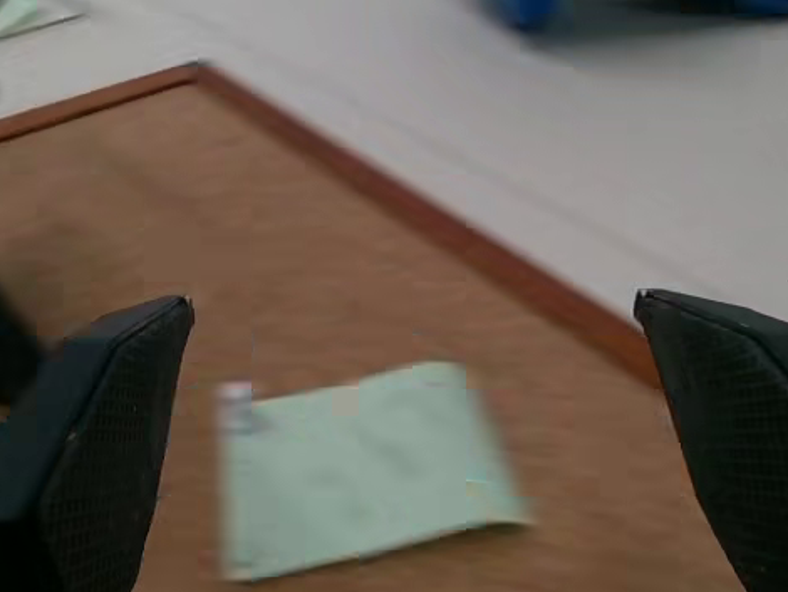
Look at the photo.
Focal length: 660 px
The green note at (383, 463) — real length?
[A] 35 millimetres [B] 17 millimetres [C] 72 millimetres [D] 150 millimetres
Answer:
[C]
